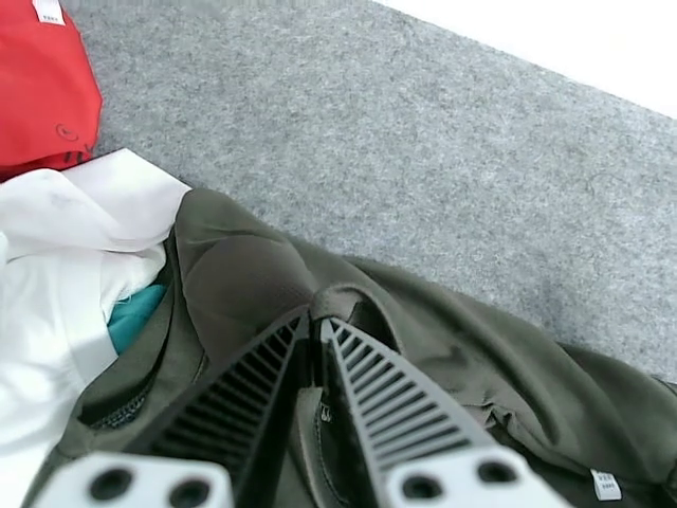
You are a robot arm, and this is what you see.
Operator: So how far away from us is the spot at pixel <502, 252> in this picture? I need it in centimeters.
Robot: 28.0 centimetres
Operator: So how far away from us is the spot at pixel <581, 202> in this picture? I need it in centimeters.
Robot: 30.2 centimetres
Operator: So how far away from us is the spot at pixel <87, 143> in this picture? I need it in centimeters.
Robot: 25.1 centimetres
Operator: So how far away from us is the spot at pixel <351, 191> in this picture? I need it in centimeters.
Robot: 27.0 centimetres
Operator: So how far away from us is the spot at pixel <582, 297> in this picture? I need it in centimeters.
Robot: 28.3 centimetres
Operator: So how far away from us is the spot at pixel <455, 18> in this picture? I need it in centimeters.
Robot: 33.0 centimetres
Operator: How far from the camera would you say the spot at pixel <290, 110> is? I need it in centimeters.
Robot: 28.1 centimetres
